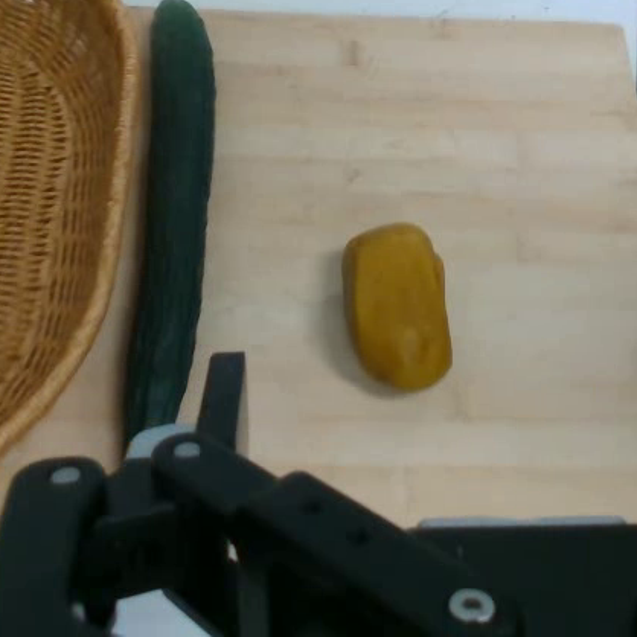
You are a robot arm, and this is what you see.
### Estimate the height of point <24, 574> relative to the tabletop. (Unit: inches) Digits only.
14.1

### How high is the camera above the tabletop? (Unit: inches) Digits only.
18.5

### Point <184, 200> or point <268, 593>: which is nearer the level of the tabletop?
point <184, 200>

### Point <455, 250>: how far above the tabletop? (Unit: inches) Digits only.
0.0

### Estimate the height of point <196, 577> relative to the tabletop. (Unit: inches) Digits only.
13.0

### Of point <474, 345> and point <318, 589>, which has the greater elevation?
point <318, 589>

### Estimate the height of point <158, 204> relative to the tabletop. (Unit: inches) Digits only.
1.6

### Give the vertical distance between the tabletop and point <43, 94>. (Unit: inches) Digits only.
0.6

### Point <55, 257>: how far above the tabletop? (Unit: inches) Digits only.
0.6

